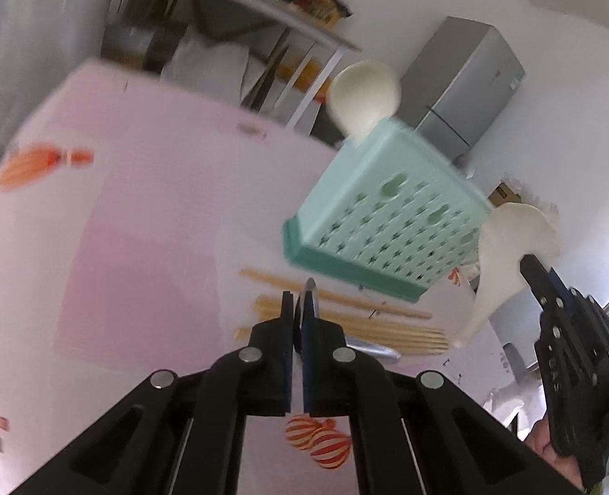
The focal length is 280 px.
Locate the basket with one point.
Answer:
[389,224]

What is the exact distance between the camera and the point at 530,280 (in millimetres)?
164

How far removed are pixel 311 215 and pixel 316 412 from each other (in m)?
0.180

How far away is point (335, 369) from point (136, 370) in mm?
102

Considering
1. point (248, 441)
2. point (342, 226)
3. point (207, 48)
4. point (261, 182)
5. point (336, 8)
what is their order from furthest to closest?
point (336, 8) → point (207, 48) → point (261, 182) → point (342, 226) → point (248, 441)

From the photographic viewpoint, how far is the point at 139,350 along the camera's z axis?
120 mm

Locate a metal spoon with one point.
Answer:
[310, 285]

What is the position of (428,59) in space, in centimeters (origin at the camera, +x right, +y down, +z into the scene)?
(101.7, -149.6, 175.2)

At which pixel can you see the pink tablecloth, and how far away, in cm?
(136, 237), 16.3 cm

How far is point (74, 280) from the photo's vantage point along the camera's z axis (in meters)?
0.118

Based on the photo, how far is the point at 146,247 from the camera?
0.164 metres

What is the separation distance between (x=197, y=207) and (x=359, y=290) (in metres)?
0.164

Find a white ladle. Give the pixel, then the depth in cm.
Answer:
(363, 93), 20.2 cm

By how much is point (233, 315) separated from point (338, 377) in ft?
0.365

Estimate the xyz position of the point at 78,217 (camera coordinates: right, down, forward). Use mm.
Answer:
(-148, -17, 141)

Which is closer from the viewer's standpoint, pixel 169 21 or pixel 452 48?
pixel 169 21

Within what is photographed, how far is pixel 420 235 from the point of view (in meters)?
0.234

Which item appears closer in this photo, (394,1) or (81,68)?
(81,68)

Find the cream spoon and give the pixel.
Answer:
(508, 251)

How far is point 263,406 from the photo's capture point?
67 millimetres

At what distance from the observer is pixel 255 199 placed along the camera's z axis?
10.66 inches

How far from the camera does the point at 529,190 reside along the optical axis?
1.347m
